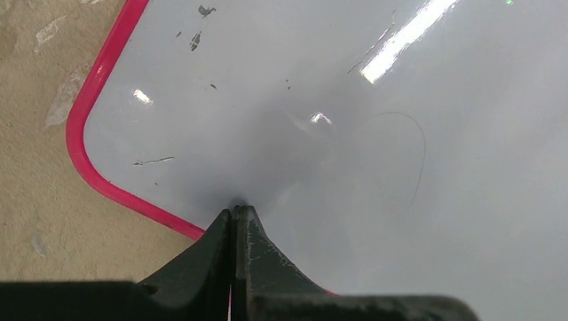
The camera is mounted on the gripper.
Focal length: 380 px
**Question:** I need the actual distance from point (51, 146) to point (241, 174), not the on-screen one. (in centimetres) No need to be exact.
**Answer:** Roughly 7 cm

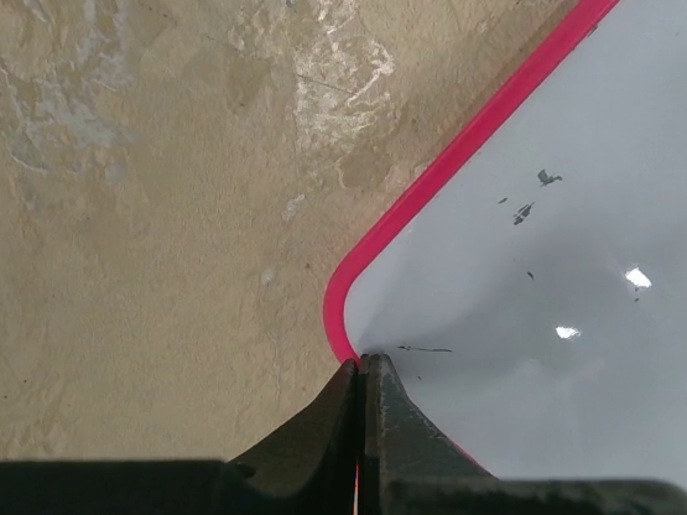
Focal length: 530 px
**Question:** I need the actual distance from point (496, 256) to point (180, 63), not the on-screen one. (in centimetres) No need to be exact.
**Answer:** Roughly 9 cm

